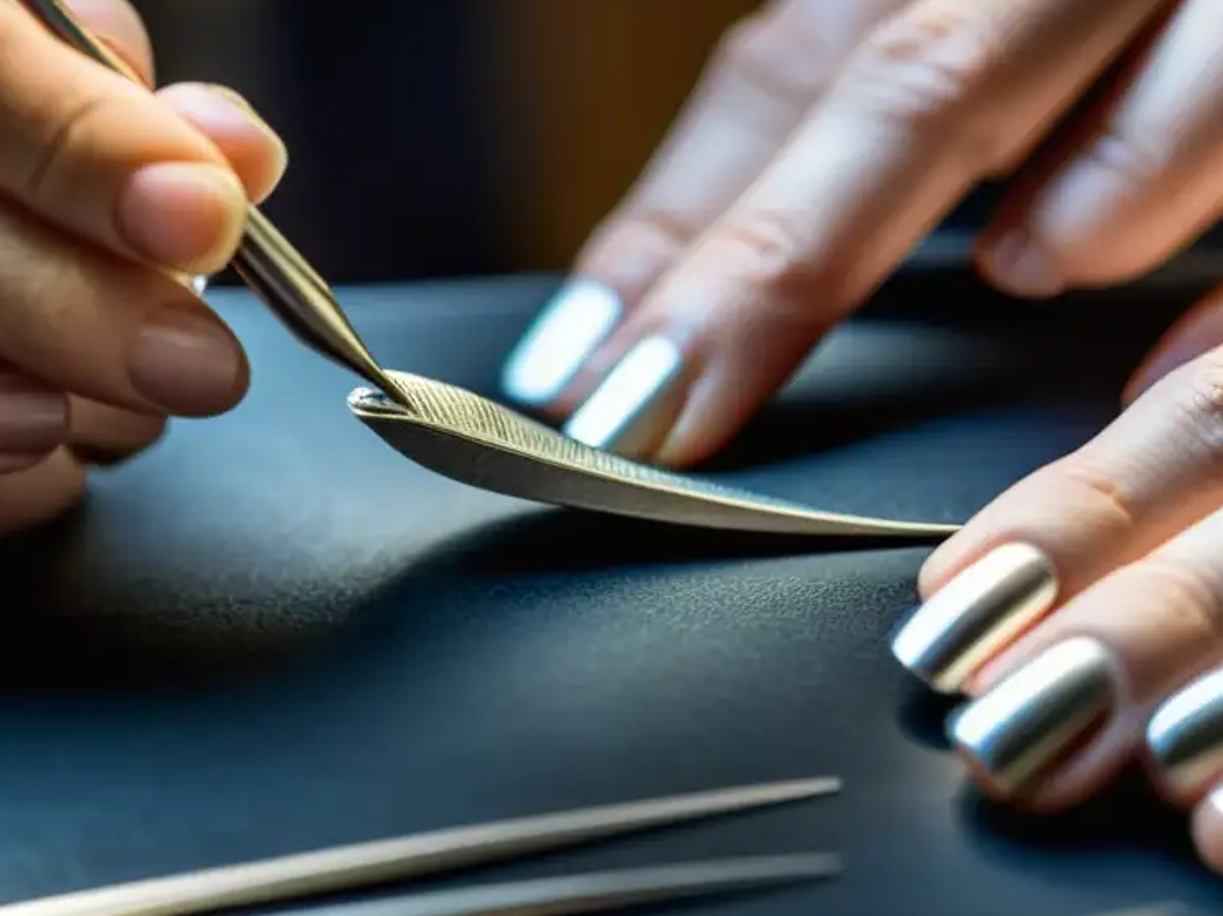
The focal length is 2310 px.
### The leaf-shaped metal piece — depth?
About 19.9 cm.

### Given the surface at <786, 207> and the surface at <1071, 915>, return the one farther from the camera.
My answer is the surface at <786, 207>.

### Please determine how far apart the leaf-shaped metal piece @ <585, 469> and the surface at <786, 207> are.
Best guess: 4.9 cm.

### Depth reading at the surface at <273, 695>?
It's roughly 18.1 cm from the lens.

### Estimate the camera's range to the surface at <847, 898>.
Around 15.7 cm.

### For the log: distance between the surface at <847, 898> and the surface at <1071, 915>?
Roughly 1.5 cm.

